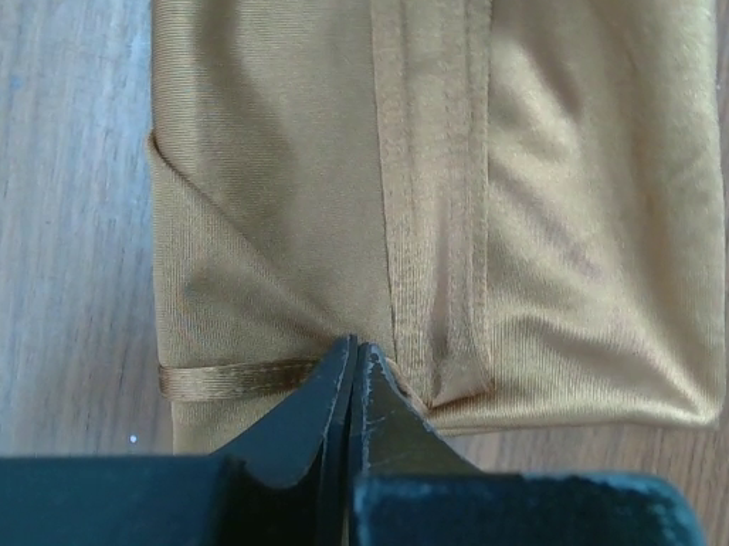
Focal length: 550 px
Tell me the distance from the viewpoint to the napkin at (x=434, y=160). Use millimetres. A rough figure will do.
152
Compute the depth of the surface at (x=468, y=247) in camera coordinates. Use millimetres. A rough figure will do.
154
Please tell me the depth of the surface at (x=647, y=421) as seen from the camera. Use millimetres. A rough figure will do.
167
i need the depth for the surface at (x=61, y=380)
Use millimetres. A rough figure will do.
146
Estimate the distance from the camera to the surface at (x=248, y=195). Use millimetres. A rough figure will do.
146
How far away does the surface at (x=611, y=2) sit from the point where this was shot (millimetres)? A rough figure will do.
157
